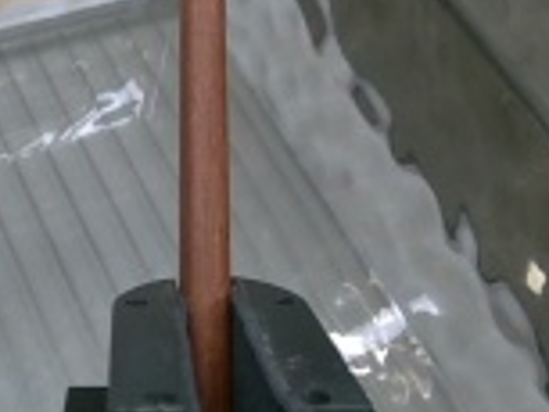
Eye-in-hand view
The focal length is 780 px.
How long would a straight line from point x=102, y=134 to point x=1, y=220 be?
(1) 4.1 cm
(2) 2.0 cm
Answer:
1
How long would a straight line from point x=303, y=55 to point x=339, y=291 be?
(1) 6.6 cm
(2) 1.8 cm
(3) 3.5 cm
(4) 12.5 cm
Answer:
1
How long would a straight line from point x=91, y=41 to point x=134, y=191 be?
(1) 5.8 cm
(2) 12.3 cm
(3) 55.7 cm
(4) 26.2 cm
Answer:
1
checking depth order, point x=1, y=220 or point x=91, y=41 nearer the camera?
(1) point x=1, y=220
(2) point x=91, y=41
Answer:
1
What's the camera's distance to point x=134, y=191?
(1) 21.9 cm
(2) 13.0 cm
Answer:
1
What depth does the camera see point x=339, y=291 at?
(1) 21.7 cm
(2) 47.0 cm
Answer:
1
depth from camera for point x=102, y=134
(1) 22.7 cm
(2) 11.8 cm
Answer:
1
